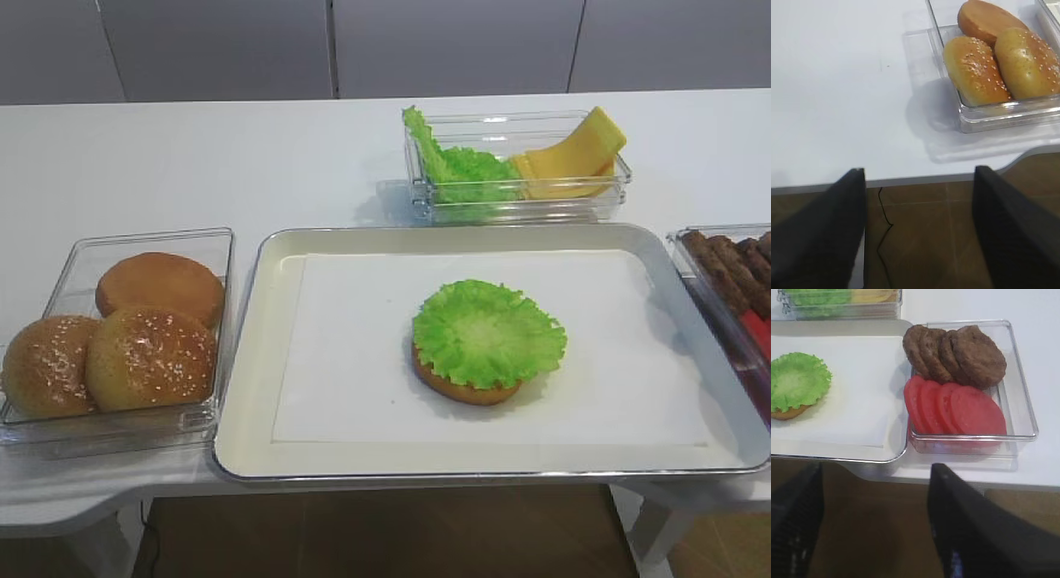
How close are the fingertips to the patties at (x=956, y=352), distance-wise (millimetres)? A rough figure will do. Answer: 288
